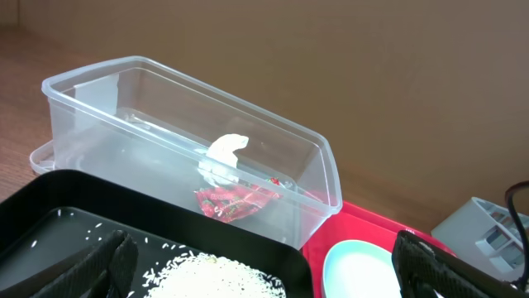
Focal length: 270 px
> In the robot's wrist image, does the tool tip move up or down to aim at the light blue bowl @ column 359, row 272?
Down
> distance left right from fingers to the white tissue @ column 232, row 141 in meters? A rough figure will do.
Left: 0.05 m
> How far past the fingertips, in the pointing direction, is the white tissue @ column 232, row 141 in meters? A rough figure will do.
0.28 m
